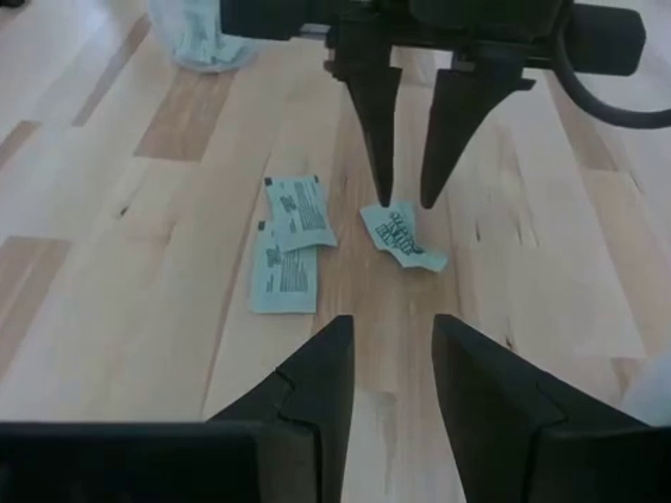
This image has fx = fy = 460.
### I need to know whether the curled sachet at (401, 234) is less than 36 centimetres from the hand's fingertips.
yes

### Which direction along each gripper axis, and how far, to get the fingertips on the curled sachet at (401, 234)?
1.9 centimetres to the right, 2.8 centimetres down, 16.3 centimetres forward

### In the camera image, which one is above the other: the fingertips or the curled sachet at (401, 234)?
the curled sachet at (401, 234)

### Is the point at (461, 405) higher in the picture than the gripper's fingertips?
no

